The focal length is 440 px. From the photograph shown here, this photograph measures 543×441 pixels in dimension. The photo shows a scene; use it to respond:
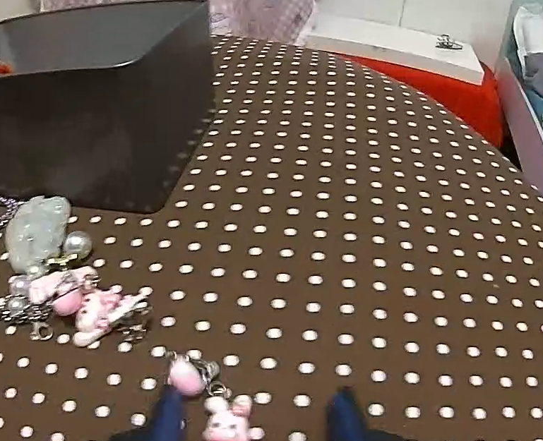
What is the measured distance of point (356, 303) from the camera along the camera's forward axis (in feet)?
0.49

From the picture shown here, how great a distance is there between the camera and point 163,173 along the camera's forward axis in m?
0.18

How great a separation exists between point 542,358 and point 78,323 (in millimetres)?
169

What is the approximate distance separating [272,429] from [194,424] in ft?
0.08

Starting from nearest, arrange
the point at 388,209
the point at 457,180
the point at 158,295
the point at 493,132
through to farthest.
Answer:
1. the point at 158,295
2. the point at 388,209
3. the point at 457,180
4. the point at 493,132

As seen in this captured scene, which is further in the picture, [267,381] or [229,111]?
[229,111]

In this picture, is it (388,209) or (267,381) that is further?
(388,209)

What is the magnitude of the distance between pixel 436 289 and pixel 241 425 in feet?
0.30

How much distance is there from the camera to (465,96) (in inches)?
46.66

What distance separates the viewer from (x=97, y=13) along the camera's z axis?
0.702ft

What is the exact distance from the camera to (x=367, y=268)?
0.16 metres

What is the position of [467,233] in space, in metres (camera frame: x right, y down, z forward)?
(0.087, 0.003, 0.180)

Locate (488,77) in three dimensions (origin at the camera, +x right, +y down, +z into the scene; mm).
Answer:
(722, -505, 1283)

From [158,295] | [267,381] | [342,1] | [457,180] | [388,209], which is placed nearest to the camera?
[267,381]

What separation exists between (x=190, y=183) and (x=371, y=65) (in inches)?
46.83

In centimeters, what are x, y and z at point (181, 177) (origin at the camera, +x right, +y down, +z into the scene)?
(-4.1, -2.1, 20.0)

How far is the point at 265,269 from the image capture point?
0.16 meters

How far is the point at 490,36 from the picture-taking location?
1331 mm

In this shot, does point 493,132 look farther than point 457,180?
Yes

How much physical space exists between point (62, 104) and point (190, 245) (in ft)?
0.25

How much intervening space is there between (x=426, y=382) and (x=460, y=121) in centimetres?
18.4

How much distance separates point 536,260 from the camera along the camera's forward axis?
0.560ft

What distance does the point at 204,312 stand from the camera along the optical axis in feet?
0.48
